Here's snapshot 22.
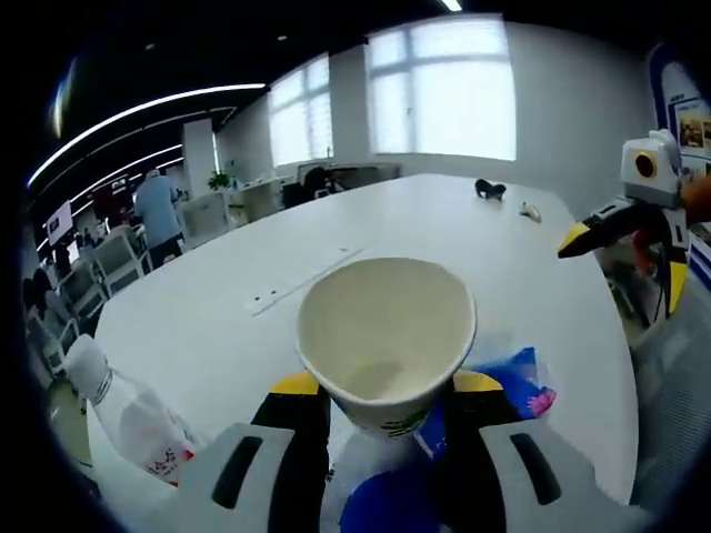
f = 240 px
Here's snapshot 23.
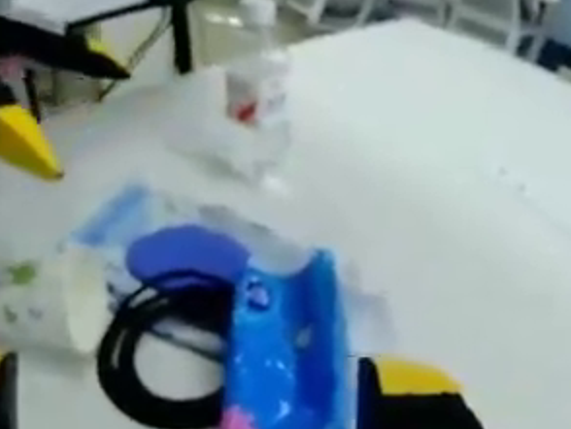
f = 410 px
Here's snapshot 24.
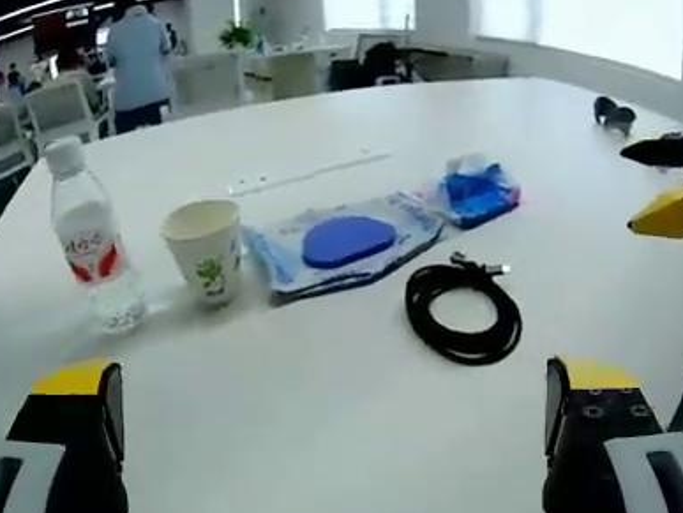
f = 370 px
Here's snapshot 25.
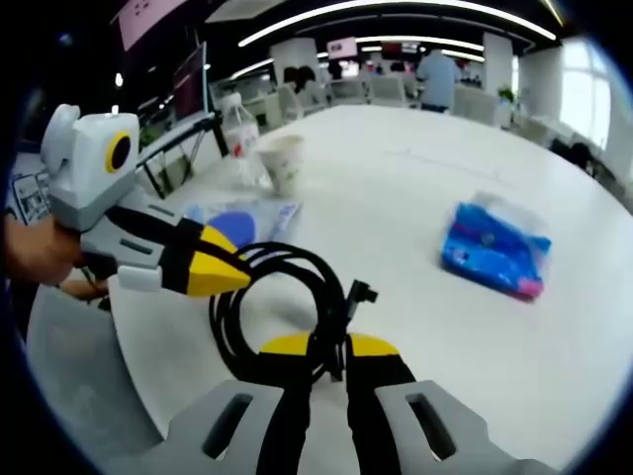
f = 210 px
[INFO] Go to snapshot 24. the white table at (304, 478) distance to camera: 20.5 centimetres
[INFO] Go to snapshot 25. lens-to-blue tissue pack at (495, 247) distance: 17.1 centimetres
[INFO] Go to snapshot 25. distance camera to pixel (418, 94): 193.7 centimetres
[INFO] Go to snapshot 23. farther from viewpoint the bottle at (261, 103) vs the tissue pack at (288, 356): the bottle
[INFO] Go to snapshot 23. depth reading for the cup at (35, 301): 21.6 centimetres
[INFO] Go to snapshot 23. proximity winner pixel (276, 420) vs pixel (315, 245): pixel (276, 420)
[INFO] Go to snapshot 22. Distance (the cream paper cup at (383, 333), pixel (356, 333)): 1.5 centimetres
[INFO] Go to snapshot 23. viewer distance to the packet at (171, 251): 32.3 centimetres
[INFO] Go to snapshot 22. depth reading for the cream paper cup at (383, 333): 11.3 centimetres
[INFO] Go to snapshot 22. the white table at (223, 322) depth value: 32.5 centimetres
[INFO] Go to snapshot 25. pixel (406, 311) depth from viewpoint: 16.5 centimetres
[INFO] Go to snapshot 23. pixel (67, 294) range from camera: 21.9 centimetres
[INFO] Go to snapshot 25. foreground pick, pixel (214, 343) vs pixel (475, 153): pixel (214, 343)
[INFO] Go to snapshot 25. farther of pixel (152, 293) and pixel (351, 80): pixel (351, 80)
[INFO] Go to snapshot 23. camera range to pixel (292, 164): 44.8 centimetres
